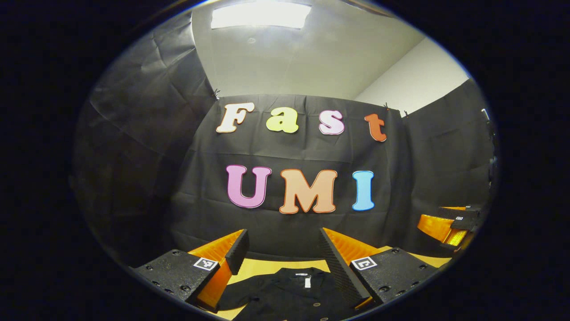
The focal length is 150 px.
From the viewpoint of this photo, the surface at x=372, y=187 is 74.9 centimeters away.
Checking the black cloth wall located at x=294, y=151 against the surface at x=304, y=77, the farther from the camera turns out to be the surface at x=304, y=77.
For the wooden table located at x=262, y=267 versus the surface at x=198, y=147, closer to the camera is the wooden table located at x=262, y=267.
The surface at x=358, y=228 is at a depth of 67.0 centimeters.
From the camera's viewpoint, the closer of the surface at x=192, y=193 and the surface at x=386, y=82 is the surface at x=192, y=193.
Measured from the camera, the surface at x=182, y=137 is 74.3 centimeters away.
